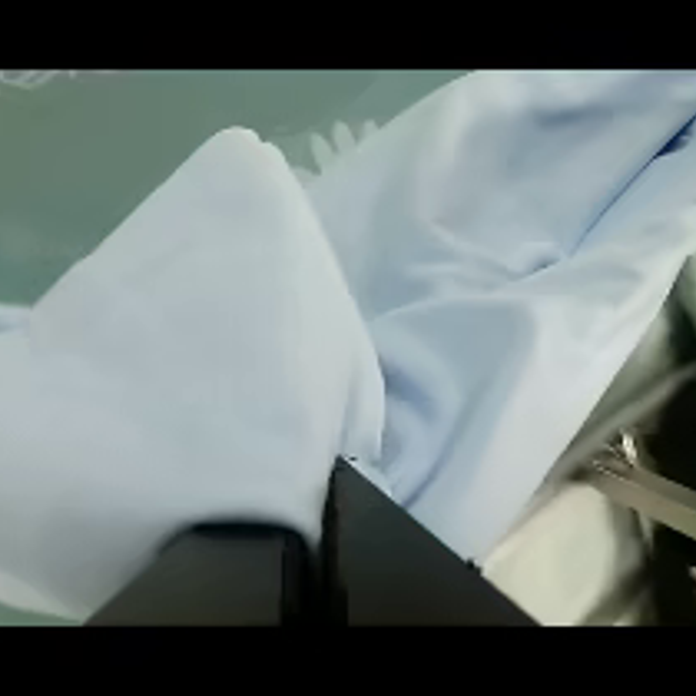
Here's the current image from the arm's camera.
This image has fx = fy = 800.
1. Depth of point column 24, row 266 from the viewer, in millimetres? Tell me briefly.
Approximately 329 mm.
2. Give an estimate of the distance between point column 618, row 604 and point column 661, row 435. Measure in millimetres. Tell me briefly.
Just about 130 mm.
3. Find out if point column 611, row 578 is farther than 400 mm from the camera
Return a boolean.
true
